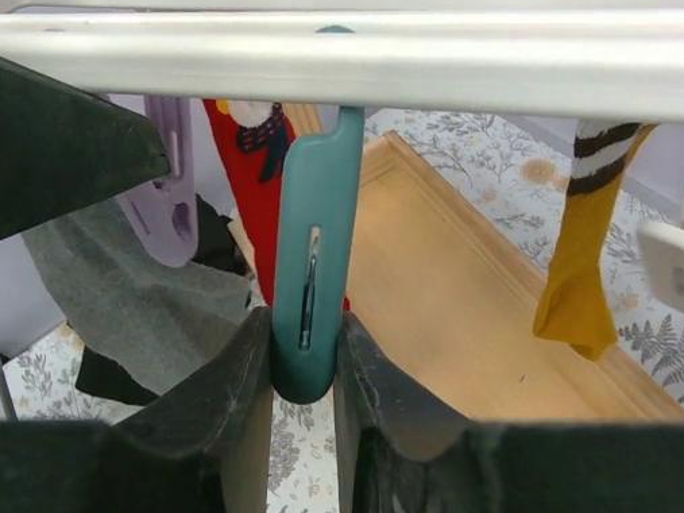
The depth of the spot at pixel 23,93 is 0.12 meters.
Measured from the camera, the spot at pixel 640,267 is 0.61 meters away.
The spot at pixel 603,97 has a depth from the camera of 0.09 meters.
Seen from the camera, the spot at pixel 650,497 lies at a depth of 0.03 meters.
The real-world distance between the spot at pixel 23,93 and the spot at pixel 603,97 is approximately 0.11 meters.
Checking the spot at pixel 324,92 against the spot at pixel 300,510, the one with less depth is the spot at pixel 324,92.
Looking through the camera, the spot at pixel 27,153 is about 0.13 meters away.
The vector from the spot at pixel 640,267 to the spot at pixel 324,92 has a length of 0.59 meters.
